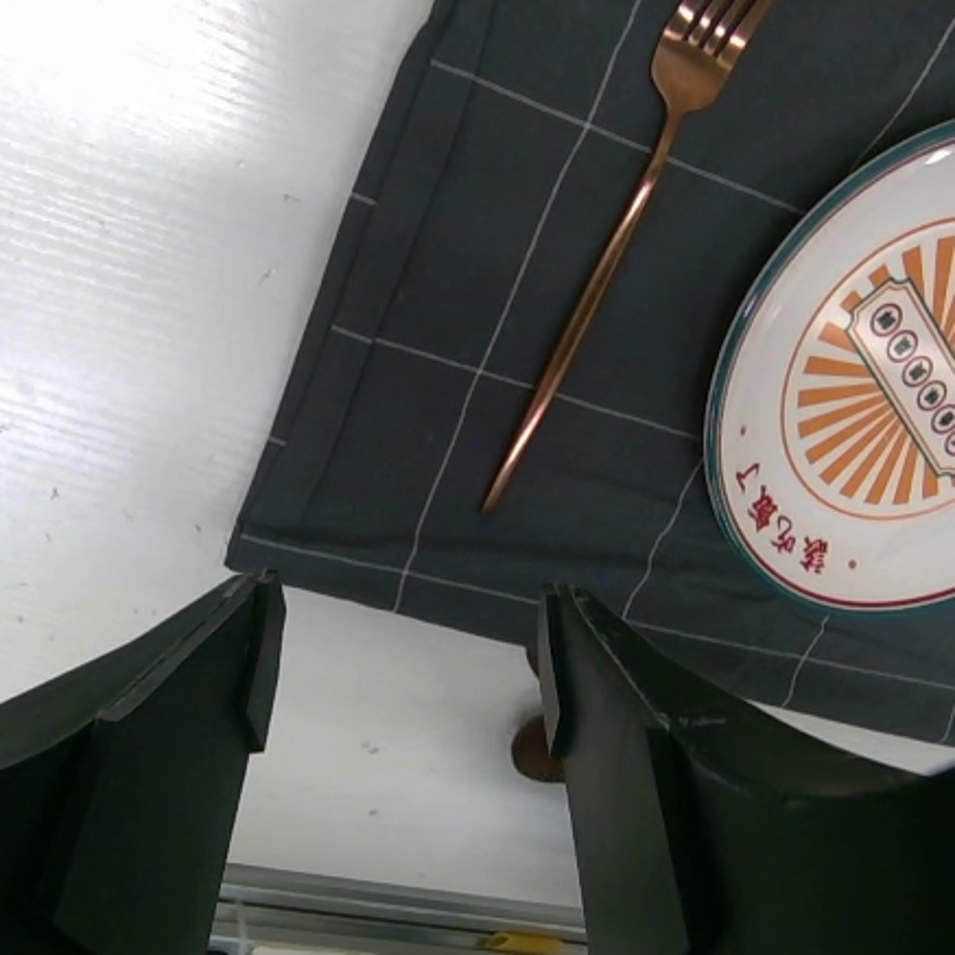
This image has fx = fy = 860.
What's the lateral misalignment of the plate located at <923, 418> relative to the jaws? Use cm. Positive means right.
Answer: 20.0
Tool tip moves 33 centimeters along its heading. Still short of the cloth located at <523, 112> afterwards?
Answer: no
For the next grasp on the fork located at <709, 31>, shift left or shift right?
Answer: right
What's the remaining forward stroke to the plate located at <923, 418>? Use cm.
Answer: 16.5
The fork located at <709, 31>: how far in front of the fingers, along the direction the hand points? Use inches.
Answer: 7.9
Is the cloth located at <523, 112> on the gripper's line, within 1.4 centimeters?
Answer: no
